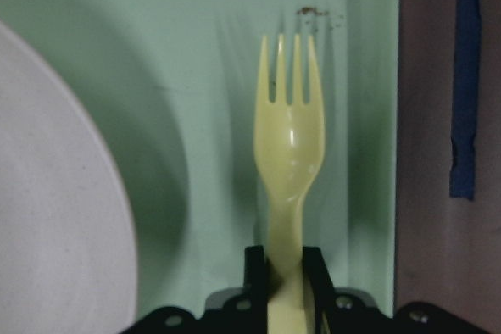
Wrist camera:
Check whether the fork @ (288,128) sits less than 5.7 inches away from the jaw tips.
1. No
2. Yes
2. Yes
